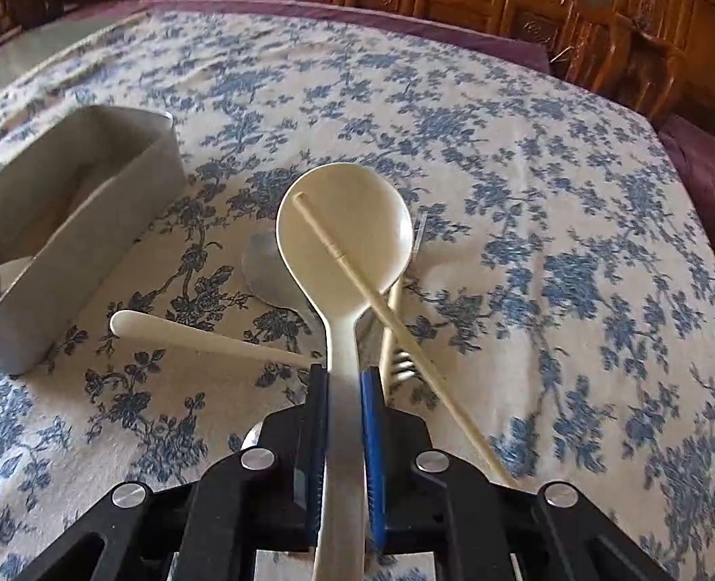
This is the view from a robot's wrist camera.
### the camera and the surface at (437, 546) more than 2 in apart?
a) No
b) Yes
b

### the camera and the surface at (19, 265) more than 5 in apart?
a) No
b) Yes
b

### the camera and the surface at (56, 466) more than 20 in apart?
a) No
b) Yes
a

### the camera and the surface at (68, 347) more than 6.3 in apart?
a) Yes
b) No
a

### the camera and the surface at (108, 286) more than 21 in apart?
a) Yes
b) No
b

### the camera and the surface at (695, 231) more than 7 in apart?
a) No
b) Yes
b

